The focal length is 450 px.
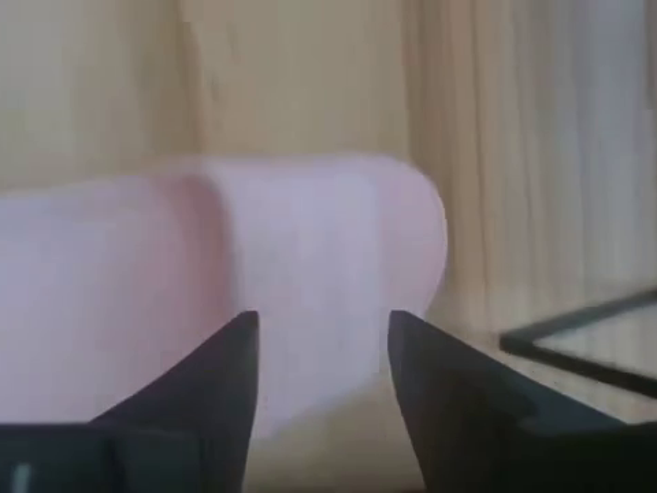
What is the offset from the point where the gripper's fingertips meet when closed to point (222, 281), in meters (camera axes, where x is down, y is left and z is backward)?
(-0.005, 0.043, -0.065)

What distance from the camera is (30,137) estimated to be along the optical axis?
15.0 centimetres

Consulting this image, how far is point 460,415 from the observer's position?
7.5 cm

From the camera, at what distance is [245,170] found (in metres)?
0.18

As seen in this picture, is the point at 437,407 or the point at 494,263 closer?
the point at 437,407

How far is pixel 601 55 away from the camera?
31.7 centimetres

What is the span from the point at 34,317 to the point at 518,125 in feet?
0.89

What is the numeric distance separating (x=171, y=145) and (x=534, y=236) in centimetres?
22.6

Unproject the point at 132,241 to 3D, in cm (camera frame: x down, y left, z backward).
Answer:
(-0.2, 7.3, -15.9)

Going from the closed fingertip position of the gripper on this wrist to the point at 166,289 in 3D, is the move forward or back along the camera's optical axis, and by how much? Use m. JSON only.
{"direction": "forward", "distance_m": 0.055}

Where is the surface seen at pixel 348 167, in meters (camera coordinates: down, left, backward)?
(-0.037, -0.009, -0.212)

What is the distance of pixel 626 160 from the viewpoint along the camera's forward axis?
33.6 centimetres

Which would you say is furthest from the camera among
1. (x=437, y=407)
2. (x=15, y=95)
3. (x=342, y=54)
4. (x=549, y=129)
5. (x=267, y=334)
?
(x=549, y=129)

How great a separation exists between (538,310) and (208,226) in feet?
0.73

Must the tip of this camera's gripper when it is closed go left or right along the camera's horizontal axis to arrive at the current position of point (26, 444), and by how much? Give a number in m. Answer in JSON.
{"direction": "left", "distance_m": 0.024}

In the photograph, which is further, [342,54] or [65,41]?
[342,54]

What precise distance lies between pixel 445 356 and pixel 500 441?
0.063ft

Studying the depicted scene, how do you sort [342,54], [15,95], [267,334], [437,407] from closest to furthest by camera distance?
[437,407]
[15,95]
[267,334]
[342,54]

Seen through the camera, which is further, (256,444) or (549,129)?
(549,129)

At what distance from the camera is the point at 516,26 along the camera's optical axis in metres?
0.27

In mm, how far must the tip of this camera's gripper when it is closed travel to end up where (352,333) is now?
104

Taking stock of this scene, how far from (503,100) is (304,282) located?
0.17 metres

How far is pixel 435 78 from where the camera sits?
24.3 cm

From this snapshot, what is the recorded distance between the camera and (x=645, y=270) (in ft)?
1.16

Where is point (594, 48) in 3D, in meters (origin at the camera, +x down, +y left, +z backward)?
(-0.133, -0.177, -0.314)

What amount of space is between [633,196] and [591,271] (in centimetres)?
7.0

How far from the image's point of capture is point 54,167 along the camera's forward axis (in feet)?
0.51
